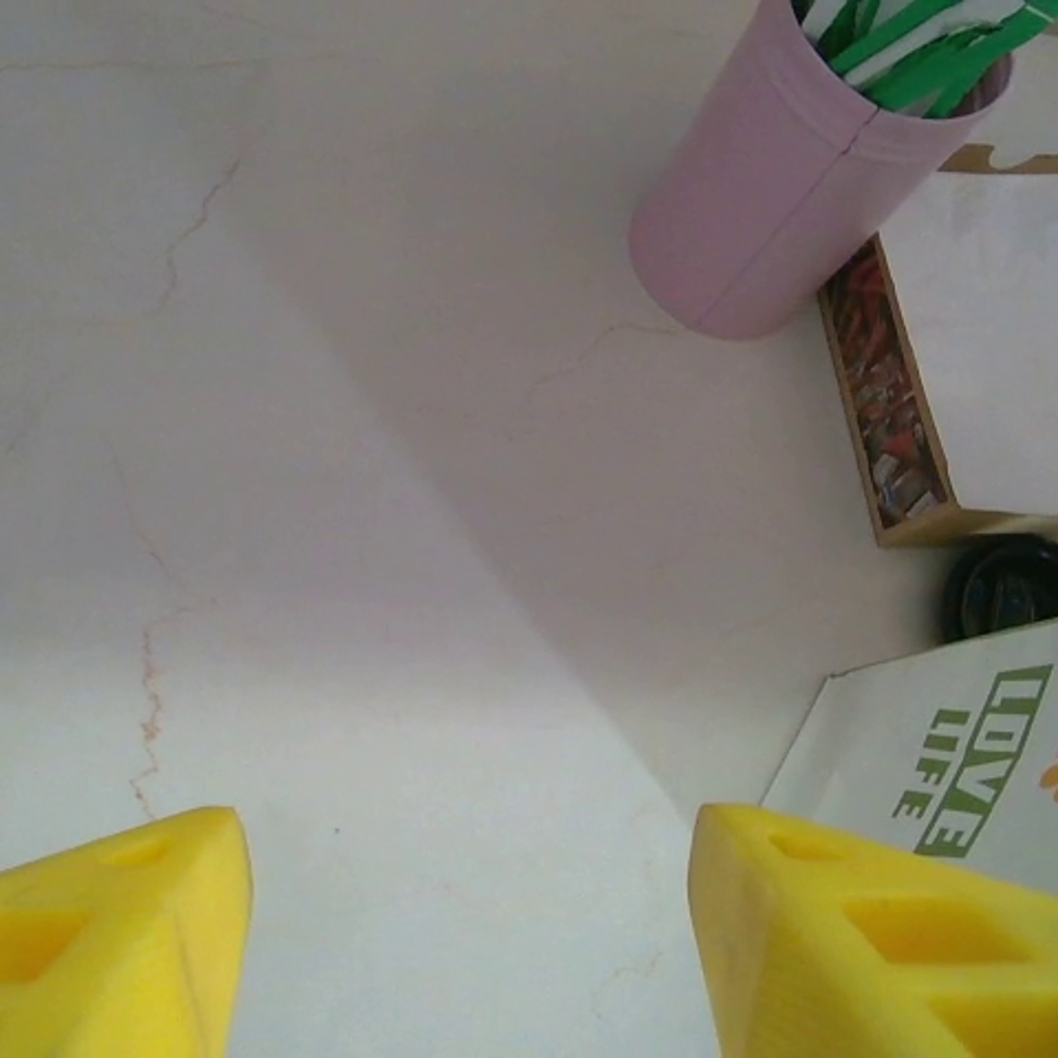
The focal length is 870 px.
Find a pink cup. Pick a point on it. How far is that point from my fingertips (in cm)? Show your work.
Where the fingertips would meet: at (469, 850), depth: about 9.4 cm
Pink cup: at (790, 170), depth: about 35.9 cm
Ahead = object depth - fingertip depth = 35.9 - 9.4 = 26.5 cm
Right of the fingertips: about 13.8 cm
Down from the fingertips: about -18.4 cm
Total distance = sqrt(ahead^2 + right^2 + down^2) = sqrt(26.5^2 + 13.8^2 + (-18.4)^2) = 35.1 cm
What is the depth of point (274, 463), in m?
0.392
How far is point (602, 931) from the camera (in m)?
0.354
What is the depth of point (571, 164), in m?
0.485
